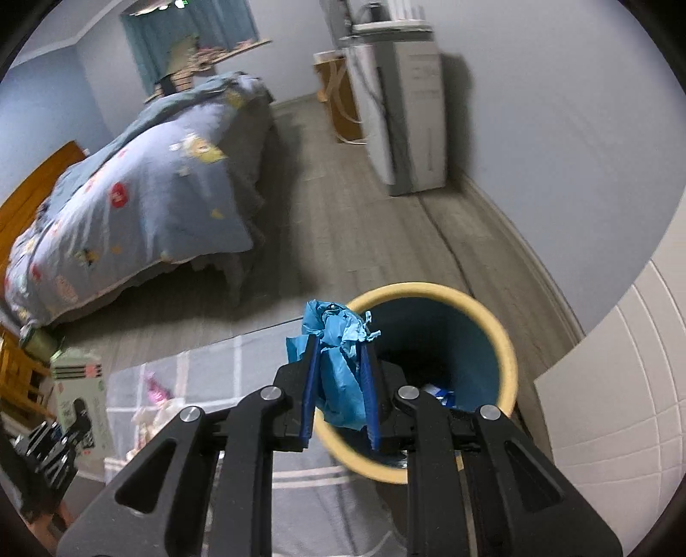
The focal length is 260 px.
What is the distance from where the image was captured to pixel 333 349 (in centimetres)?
11.7

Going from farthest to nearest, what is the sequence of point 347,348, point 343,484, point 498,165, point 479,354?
point 498,165, point 479,354, point 343,484, point 347,348

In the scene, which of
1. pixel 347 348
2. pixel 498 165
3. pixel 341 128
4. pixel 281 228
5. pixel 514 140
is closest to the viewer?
pixel 347 348

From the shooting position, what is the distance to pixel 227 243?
63.9 centimetres

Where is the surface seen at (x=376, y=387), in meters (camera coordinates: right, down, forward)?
(0.012, 0.035, 0.081)

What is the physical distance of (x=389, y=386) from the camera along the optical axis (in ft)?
0.271

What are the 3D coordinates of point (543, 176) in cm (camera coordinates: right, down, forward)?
(46.8, -24.0, 43.7)

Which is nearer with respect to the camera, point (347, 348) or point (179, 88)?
point (347, 348)

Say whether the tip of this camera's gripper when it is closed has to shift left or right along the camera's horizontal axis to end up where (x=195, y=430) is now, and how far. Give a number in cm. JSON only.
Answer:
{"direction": "left", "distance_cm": 4.2}

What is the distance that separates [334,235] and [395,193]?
0.957 ft

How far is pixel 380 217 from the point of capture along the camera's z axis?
0.890 meters

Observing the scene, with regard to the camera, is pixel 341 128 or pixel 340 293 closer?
pixel 340 293

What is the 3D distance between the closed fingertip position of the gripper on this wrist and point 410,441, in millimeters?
69

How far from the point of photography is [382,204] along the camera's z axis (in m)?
0.931

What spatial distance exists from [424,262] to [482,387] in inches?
17.64

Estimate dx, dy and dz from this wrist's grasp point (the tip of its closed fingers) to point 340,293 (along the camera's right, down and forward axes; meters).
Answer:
(0.002, -0.001, 0.593)

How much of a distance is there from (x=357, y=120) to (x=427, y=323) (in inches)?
51.17

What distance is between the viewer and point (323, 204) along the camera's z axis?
3.298 feet

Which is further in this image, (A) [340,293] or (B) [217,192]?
(A) [340,293]

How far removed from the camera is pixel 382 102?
0.669 m

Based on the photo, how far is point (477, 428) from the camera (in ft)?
0.202

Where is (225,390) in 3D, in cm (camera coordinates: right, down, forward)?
(-17.7, 17.1, 35.8)

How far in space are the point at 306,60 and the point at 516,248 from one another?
2.896m

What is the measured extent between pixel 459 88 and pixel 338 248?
2.242 feet

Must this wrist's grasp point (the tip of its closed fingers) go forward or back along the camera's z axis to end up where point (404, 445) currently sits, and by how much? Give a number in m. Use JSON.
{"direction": "back", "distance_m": 0.065}

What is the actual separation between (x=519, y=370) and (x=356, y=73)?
1050 millimetres

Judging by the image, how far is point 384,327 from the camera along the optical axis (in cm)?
40.5
